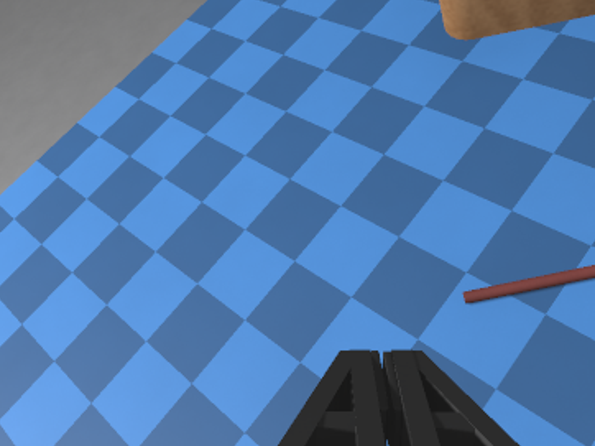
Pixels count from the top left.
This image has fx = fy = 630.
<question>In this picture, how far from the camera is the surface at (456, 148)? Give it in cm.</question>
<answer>Its depth is about 25.9 cm.</answer>
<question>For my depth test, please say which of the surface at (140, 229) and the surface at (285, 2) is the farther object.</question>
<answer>My answer is the surface at (285, 2).</answer>
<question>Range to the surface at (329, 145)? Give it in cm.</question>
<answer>The depth is 28.3 cm.</answer>
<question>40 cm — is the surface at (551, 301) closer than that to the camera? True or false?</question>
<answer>true</answer>
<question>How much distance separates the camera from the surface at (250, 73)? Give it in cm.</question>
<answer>Somewhere near 33.1 cm.</answer>
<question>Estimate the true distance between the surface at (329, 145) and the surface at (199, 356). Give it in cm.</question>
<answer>My estimate is 10.8 cm.</answer>
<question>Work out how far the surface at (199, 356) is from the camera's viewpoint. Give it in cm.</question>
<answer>24.5 cm from the camera.</answer>
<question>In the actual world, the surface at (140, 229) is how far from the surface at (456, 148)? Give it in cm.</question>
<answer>Close to 14.7 cm.</answer>
